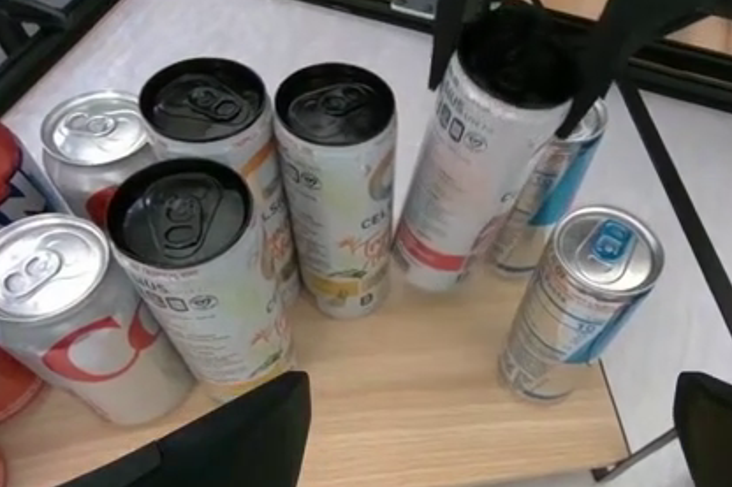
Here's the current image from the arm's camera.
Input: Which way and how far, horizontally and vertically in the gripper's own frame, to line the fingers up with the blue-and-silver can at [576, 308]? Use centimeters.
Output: 5.6 right and 4.3 down
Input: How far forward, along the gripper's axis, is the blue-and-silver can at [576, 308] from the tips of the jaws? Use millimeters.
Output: 156
